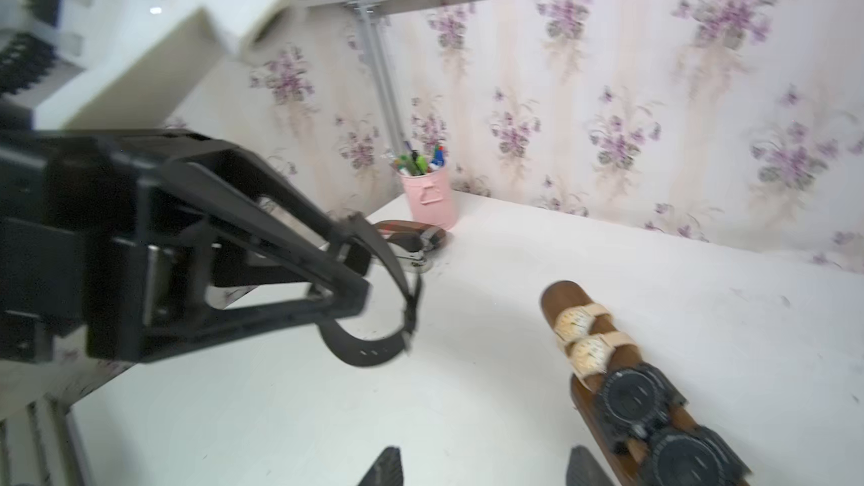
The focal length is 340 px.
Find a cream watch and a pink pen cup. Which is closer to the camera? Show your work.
Cream watch: pixel (574, 321), depth ≈ 32.8 cm
Pink pen cup: pixel (426, 190), depth ≈ 61.9 cm
Compare the depths: 32.8 < 61.9
Answer: cream watch
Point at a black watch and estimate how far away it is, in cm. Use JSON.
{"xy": [691, 470], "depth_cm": 21.3}
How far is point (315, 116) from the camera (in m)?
0.699
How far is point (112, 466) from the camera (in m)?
0.384
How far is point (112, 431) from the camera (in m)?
0.420
